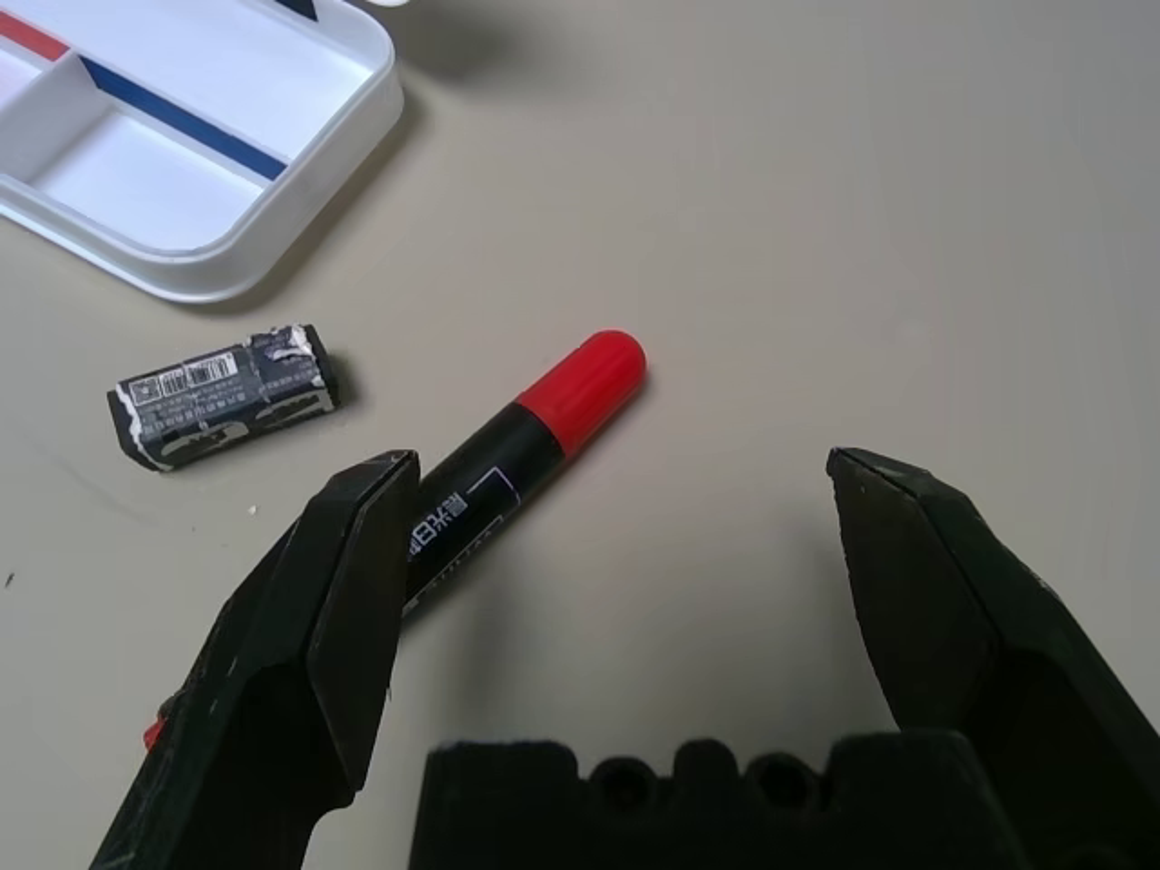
Edge to edge, the barcoded block spans 2.0 cm.
The barcoded block sits 14.7 cm from the camera.
Relative to the camera, the black marker sits at a depth of 14.9 cm.
The distance from the black marker to the barcoded block is 5.9 cm.
